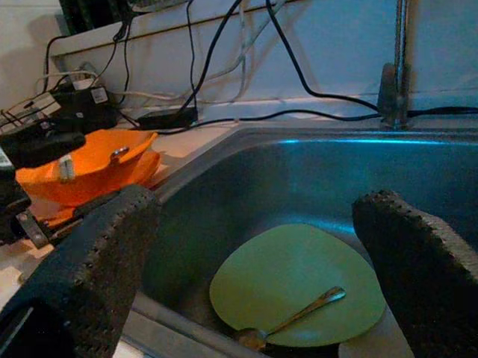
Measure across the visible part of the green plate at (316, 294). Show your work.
Physical size ≈ 23.0 cm
Opposite edges: (226, 258), (379, 320)
Size in pixels = √((379 - 226)² + (320 - 258)²) = 165 px
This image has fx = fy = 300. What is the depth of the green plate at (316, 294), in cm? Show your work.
Depth = focal length · physical size / size in pixels = 300 · 23.0 / 165 = 41.8 cm
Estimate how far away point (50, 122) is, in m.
0.72
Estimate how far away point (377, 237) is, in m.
0.09
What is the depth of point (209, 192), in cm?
44.8
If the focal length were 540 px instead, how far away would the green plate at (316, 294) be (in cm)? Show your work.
Depth = focal length · physical size / size in pixels = 540 · 23.0 / 165 = 75.3 cm
